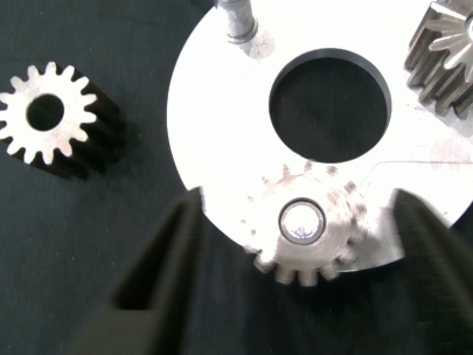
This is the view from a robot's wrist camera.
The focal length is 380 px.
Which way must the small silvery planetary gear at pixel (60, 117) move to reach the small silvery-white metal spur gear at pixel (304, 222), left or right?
right
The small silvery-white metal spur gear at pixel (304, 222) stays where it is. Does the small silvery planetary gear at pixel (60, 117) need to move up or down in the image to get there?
down
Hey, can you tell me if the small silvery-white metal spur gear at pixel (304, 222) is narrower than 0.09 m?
Yes
